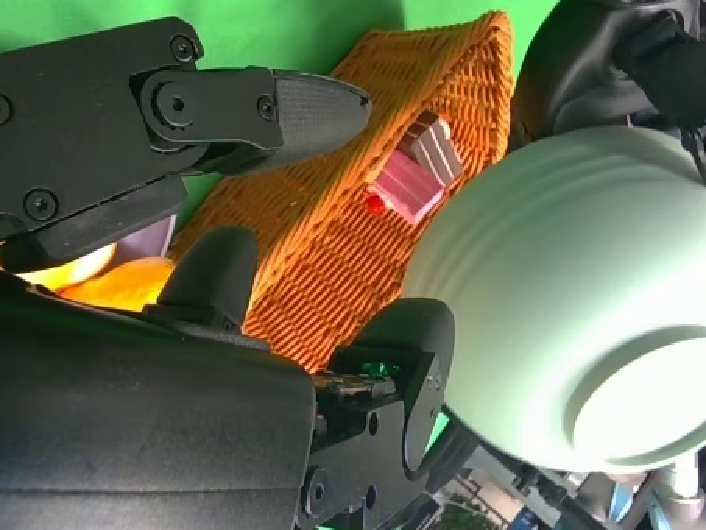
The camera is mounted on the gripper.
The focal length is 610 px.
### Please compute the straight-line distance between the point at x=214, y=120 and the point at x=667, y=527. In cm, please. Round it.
178 cm

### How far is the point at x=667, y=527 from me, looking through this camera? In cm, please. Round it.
154 cm

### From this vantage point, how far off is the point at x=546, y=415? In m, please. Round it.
0.30 m

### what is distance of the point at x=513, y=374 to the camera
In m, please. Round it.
0.30 m

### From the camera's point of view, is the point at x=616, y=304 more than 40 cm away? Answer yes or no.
No

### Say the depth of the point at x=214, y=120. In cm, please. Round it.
8 cm

